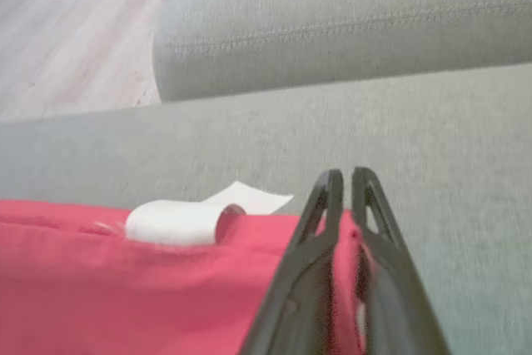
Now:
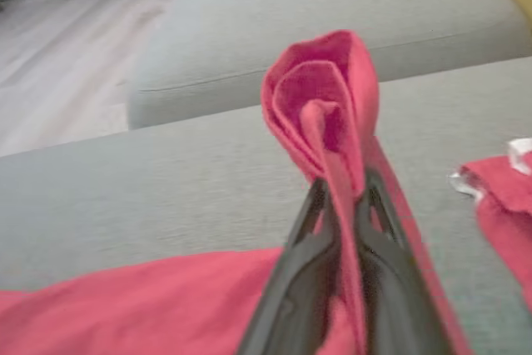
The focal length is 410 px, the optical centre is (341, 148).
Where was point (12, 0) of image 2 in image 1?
out of view
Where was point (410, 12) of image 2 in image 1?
out of view
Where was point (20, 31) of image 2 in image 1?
out of view
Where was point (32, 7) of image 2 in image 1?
out of view
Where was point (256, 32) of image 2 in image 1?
out of view
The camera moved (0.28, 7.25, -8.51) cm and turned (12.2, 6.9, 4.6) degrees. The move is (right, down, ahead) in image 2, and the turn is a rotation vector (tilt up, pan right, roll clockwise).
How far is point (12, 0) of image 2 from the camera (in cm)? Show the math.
In image 1: out of view, so can't triangulate
Depth by eye ≈ 263.2 cm
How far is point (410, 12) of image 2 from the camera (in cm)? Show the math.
In image 1: out of view, so can't triangulate
Depth by eye ≈ 52.7 cm
